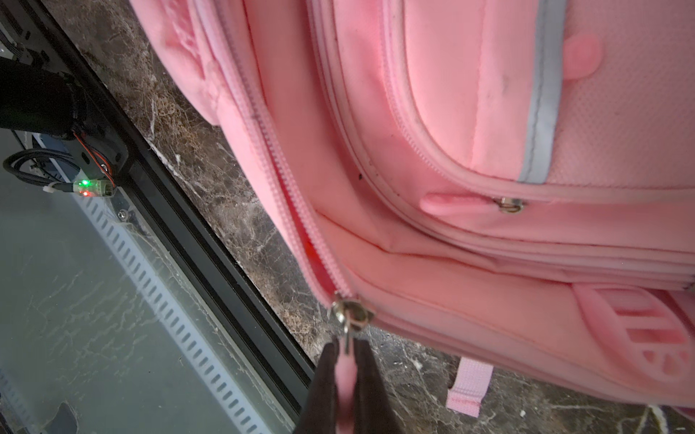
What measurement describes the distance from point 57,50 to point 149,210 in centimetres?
20.4

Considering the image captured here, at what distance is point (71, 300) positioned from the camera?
0.329m

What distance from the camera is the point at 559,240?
0.373 feet

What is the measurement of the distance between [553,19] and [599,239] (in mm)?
88

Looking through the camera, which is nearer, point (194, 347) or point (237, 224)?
point (237, 224)

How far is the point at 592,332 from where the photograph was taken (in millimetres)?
115

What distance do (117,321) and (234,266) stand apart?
197 millimetres

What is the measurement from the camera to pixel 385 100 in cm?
11.7

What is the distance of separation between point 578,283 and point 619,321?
0.020 metres

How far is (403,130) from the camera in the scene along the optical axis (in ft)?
0.379

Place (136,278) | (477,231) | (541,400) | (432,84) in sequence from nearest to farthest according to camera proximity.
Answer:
1. (432,84)
2. (477,231)
3. (541,400)
4. (136,278)

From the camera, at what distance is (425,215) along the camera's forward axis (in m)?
0.130

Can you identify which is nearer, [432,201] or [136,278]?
[432,201]

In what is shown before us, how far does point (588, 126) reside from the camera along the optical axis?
0.092 metres

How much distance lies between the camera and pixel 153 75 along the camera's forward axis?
260 millimetres

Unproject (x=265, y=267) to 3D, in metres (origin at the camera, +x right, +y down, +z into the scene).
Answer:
(-0.083, 0.051, 0.252)

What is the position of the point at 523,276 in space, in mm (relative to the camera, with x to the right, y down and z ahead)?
(93, 30, 127)

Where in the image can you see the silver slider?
[351, 313]
